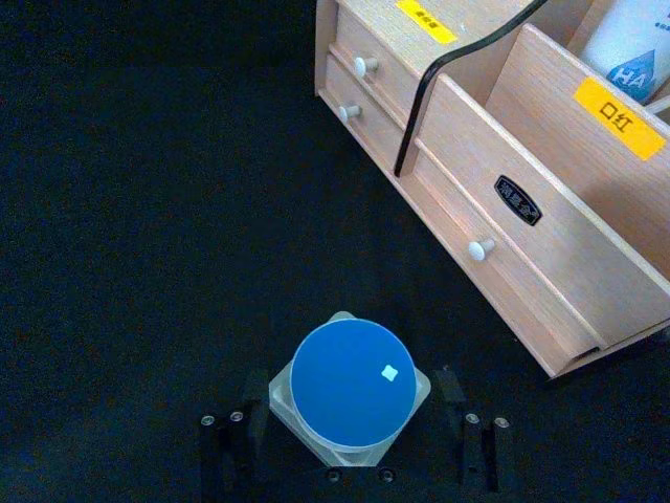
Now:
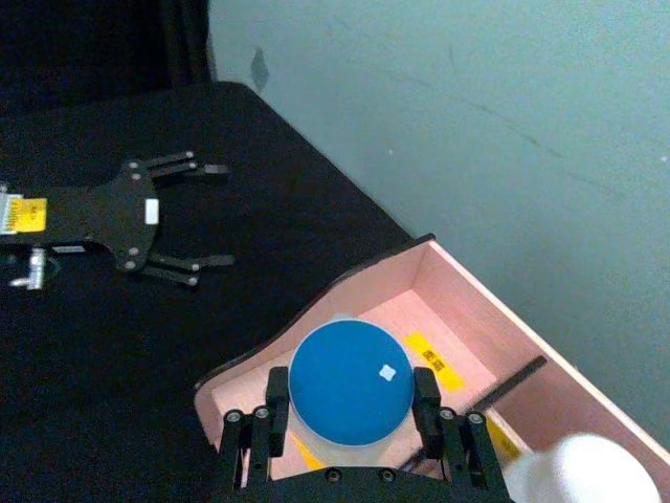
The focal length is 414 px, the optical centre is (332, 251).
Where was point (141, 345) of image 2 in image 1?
[237, 28]
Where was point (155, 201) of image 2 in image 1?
out of view
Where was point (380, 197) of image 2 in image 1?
out of view
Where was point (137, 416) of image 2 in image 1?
[244, 73]
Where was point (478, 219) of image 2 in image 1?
out of view
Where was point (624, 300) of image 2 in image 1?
out of view
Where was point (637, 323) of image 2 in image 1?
out of view
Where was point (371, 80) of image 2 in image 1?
out of view
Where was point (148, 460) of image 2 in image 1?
[259, 100]
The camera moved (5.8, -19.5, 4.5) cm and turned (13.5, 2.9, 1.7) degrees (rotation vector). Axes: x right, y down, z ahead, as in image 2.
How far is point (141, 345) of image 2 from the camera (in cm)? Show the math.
Same point in image 1: (237, 28)
Lens distortion: small
Without the rotation = (237, 28) rotated by (-13.5, -2.9, -1.7) degrees = (219, 143)
Parallax in y = 143 - 345 = -202 px
Pixels from centre = 143 - 251 = -108 px
Depth = (focal length * move down - pixels from centre * move ahead) / parallax = (414 * (-19.5) - (-108) * 4.5) / (-202) = (-8073 - (-486)) / (-202) = -7587 / (-202) = 37.6 cm
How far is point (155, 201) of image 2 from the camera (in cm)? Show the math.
Same point in image 1: out of view, so can't triangulate
Depth by eye: about 29.6 cm
